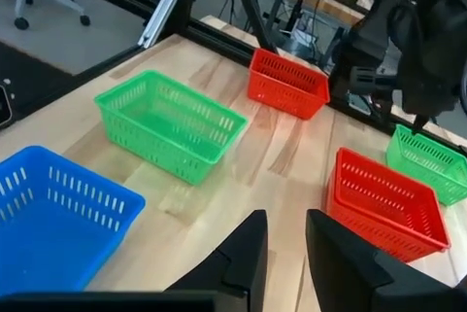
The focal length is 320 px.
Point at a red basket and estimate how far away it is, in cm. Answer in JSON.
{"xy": [288, 86], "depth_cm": 55.0}
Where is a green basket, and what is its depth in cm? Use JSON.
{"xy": [163, 121], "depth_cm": 44.4}
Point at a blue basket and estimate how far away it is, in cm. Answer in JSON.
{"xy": [47, 215], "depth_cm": 28.9}
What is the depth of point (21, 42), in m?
1.74
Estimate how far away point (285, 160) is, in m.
0.49
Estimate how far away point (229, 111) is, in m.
0.42
